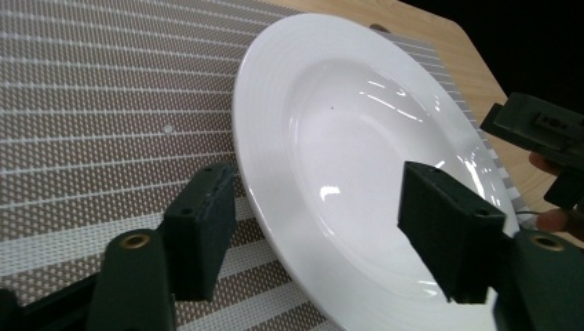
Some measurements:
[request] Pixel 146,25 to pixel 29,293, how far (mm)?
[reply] Just about 138 mm.
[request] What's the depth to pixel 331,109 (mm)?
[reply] Pixel 331,109 sits about 201 mm away.
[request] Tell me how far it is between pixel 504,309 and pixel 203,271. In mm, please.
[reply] Estimated: 66 mm.
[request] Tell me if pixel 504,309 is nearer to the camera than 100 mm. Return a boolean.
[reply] True
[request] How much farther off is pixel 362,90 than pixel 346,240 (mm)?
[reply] 49 mm.
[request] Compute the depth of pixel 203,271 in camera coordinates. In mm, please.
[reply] Roughly 70 mm from the viewpoint.
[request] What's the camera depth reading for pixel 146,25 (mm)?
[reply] It's roughly 166 mm from the lens.
